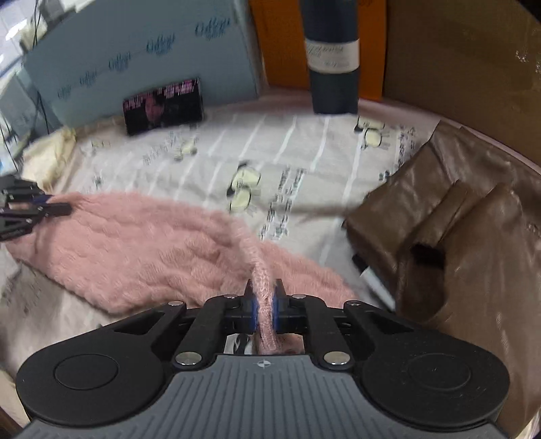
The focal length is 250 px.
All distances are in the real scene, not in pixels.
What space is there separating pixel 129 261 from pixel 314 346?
189 millimetres

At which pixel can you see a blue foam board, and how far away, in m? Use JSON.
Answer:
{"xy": [142, 50], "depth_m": 0.294}

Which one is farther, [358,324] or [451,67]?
[451,67]

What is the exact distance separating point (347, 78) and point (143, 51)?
1.017 ft

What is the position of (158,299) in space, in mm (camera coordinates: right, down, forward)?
(-80, 57, 176)

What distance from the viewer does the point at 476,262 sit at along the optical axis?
0.116 metres

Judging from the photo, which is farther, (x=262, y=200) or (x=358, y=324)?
(x=262, y=200)

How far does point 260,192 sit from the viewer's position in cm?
24.3

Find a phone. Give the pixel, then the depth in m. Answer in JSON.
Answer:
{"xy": [164, 104], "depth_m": 0.365}

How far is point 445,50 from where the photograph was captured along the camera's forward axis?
0.206 metres

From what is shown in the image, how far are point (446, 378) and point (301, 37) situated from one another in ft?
1.310

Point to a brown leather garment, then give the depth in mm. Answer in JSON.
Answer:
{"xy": [466, 236], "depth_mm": 126}

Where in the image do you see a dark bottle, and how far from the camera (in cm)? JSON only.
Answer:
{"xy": [333, 60], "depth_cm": 24.0}

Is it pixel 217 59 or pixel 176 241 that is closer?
pixel 176 241

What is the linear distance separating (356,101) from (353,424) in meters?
0.348

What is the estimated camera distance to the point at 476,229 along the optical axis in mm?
128

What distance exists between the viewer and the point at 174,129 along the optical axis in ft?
1.226

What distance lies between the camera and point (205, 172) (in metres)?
0.278

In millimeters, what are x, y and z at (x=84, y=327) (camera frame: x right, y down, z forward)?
(-191, 109, 202)

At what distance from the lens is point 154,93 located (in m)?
0.359

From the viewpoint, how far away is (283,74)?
36.3 centimetres
